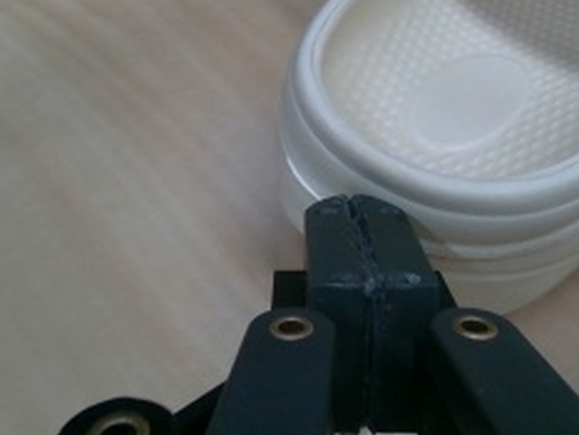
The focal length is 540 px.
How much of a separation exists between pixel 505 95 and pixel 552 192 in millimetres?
81

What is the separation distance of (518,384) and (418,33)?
13.7 cm

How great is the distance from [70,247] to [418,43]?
0.421 ft

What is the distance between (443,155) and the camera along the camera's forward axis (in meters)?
0.153

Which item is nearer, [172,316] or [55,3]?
[172,316]

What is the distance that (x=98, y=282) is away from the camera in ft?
0.545

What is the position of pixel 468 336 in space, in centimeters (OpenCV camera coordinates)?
(2.3, 1.6, 7.0)

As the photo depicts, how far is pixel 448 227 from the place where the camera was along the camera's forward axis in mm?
105

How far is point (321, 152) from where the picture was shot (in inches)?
4.64

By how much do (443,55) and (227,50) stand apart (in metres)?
0.086

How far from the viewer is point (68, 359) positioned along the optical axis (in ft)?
0.507

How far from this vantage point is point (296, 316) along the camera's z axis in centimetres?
7.3

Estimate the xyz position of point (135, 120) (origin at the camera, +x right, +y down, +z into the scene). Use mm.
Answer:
(-56, -35, 198)

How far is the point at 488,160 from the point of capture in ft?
0.493

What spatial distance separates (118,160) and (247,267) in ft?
0.208

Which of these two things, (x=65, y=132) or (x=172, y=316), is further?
(x=65, y=132)

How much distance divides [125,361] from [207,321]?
2.5 centimetres

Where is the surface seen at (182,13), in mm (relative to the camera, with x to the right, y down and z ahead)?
(-44, -85, 226)

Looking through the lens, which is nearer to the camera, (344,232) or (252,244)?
(344,232)

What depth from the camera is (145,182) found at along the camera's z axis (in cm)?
18.4

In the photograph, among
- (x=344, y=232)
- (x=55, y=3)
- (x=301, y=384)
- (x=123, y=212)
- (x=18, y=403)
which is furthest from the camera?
(x=55, y=3)

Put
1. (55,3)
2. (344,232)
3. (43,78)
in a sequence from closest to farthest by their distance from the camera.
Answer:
(344,232) < (43,78) < (55,3)

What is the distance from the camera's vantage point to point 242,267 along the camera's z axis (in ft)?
0.540
